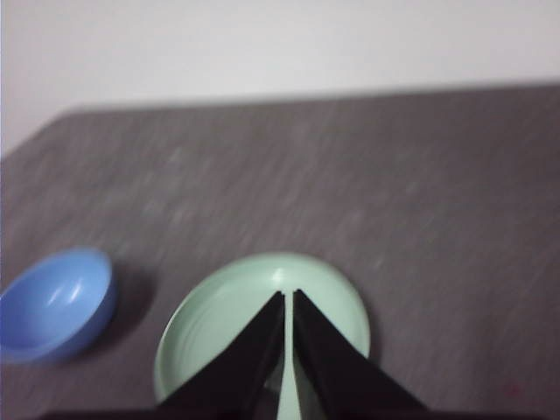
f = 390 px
the spot at (255, 157) compared to the spot at (364, 289), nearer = the spot at (364, 289)
point-to-point distance the spot at (255, 157)–the spot at (364, 289) = 31.1 cm
camera-to-spot at (292, 150) distance = 63.8 cm
sensor-to-spot at (515, 32) distance = 60.8 cm
the spot at (252, 153) camera depth = 65.7 cm
the spot at (108, 398) or the spot at (471, 157) farther away = the spot at (471, 157)
measured distance the spot at (471, 157) to the spot at (252, 153) = 33.1 cm
